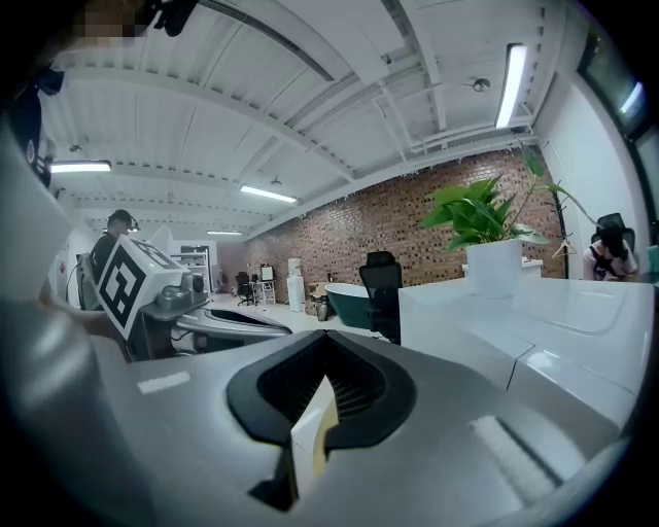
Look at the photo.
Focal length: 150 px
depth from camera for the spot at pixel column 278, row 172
2.759 m.

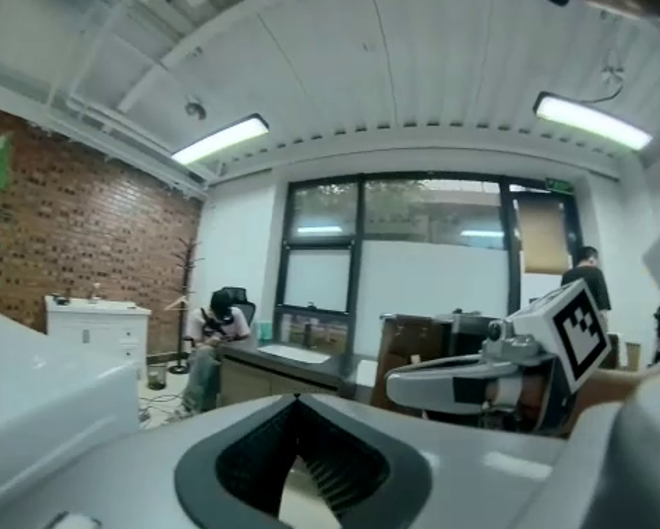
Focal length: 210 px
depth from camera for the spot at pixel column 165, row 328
2.278 m.

